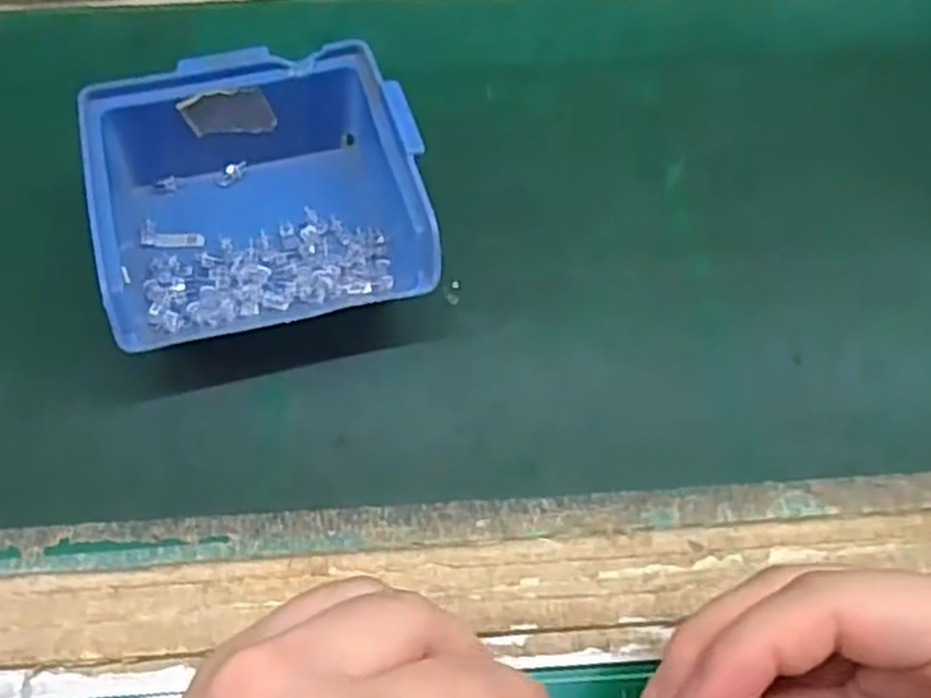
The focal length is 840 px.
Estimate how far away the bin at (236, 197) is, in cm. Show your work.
Endpoints: (86, 213), (423, 146)
Physical size ≈ 11.7 cm
Size in the image = √((423 - 86)² + (213 - 146)²) = 344 px
Depth = focal length × physical size / size in the image = 840 × 11.7 / 344 = 28.6 cm
